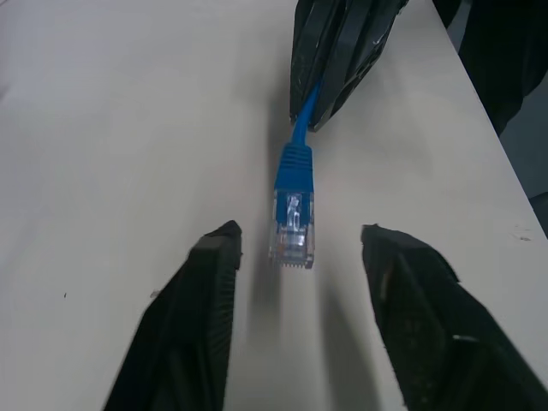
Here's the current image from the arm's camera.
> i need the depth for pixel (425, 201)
6.2 in.
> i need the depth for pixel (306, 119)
4.7 in.
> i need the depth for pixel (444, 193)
6.3 in.
